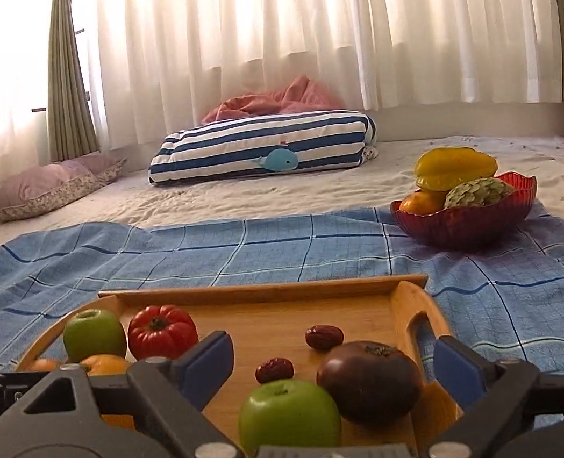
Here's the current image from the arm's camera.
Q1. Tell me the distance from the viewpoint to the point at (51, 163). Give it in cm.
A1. It's about 159 centimetres away.

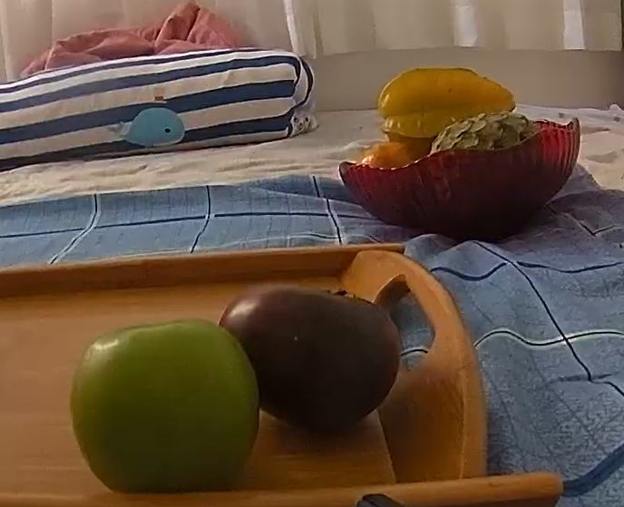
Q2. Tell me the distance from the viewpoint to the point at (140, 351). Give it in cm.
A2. It's about 18 centimetres away.

